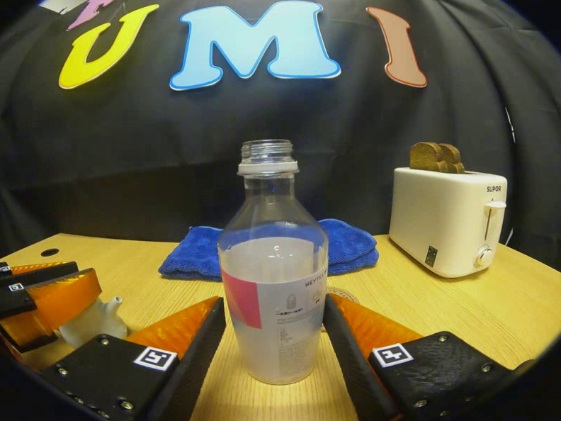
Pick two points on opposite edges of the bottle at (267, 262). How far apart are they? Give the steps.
True size ≈ 5.4 cm
Edge pixels: (219, 262), (327, 262)
Apparent size = 327 - 219 = 108 px
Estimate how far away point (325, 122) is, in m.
0.41
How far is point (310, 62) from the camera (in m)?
0.38
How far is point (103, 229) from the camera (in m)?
0.46
